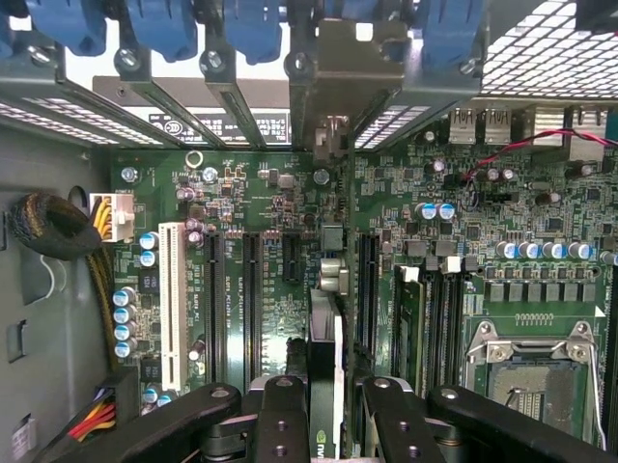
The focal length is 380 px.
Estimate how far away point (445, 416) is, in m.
0.10
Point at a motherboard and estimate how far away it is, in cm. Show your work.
Pixel: (481, 275)
Opposite edges: (115, 270), (611, 297)
Span in pixels = √((611 - 115)² + (297 - 270)²) = 497 px
Physical span ≈ 27.4 cm
Distance from the camera = focal length · physical span / span in pixels = 380 · 27.4 / 497 = 20.9 cm
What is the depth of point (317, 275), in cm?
20.5
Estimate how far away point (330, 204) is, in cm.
20.3
